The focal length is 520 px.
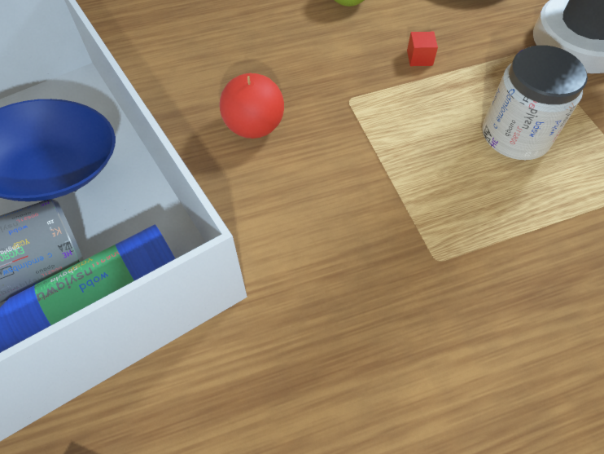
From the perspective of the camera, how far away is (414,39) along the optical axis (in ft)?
2.17

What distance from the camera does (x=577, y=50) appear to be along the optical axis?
2.118ft

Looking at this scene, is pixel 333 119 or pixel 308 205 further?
pixel 333 119

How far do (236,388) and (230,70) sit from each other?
406mm

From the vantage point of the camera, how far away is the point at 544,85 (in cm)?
51.3

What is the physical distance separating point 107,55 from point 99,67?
11.8 cm

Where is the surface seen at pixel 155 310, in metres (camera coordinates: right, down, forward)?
(-0.120, 0.069, 0.430)

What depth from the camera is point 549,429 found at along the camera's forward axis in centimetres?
44.8

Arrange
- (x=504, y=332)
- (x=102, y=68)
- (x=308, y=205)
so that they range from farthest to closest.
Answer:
(x=102, y=68)
(x=308, y=205)
(x=504, y=332)

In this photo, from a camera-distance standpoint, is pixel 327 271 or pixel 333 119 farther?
pixel 333 119

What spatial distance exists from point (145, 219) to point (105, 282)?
0.376 feet

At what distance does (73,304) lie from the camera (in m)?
0.45

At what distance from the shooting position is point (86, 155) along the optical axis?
0.54m

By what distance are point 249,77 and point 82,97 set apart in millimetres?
233

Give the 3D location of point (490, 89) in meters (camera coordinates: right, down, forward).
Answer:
(0.239, -0.174, 0.655)

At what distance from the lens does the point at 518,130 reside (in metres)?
0.55

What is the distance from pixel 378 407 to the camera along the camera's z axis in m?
0.46

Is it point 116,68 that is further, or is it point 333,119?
point 333,119

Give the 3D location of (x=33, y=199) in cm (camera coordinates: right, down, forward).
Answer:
(-23.9, -2.5, 46.7)

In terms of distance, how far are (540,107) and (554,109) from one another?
1.4 cm

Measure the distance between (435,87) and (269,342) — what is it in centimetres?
38.5

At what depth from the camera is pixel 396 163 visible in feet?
1.95

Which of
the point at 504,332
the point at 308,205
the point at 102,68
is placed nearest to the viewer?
the point at 504,332
